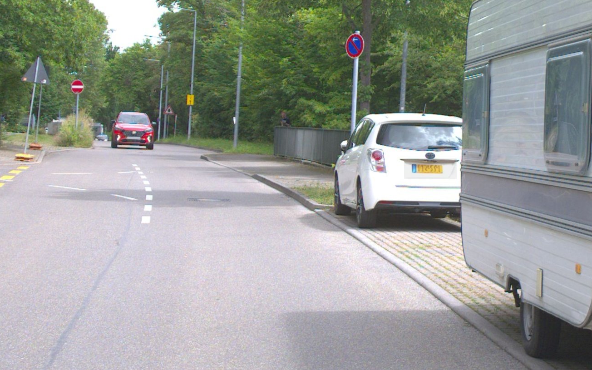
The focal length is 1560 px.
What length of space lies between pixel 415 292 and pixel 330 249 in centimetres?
475

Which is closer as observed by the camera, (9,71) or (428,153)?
(428,153)

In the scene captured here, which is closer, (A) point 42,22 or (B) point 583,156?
(B) point 583,156

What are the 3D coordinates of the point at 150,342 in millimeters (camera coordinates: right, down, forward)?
(-1029, 1101, 10984)

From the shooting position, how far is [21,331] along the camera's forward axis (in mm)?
11365

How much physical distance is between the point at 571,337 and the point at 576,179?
5.56 ft

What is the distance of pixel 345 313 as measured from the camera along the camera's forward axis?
500 inches

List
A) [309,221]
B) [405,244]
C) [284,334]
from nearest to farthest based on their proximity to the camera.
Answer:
[284,334] → [405,244] → [309,221]

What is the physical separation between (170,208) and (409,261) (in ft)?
32.4

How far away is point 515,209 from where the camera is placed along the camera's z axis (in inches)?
411

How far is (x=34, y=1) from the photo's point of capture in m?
48.3

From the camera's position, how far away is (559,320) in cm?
979

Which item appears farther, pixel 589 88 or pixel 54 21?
pixel 54 21

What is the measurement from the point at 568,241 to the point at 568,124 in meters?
0.72

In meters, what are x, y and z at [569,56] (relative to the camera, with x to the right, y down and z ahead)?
(1.56, -0.73, 8.81)

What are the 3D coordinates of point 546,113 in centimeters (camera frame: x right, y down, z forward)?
(152, -43, 941)

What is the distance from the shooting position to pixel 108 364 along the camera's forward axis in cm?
1006

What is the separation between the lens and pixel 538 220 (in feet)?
31.7

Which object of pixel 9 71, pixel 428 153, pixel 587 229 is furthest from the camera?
pixel 9 71

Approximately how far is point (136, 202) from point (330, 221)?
17.0 ft

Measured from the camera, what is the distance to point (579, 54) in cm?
867

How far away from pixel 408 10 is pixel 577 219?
19.9 m

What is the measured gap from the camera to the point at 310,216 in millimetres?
24503
